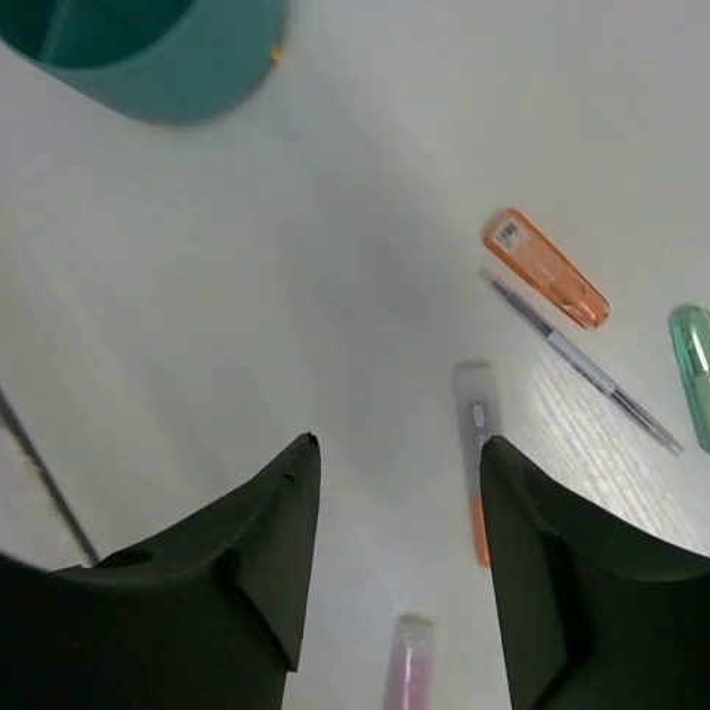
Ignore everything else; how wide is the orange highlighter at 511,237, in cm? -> Approx. 2.4 cm
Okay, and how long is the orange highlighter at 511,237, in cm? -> Approx. 8.7 cm
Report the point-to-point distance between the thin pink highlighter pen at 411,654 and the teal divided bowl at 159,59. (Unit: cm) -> Approx. 36.1 cm
